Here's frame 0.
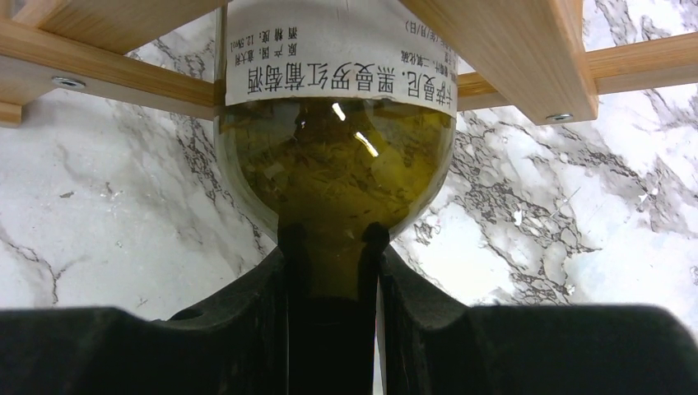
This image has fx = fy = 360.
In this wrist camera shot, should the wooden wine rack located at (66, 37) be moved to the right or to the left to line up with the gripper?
right

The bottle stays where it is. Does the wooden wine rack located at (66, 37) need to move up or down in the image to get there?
down

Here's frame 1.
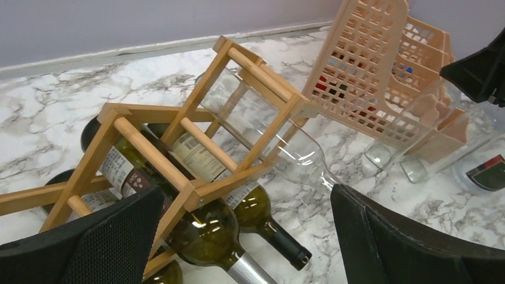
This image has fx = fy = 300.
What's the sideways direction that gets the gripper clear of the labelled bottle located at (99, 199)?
right

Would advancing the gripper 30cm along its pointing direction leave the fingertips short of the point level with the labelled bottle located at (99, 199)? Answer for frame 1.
no

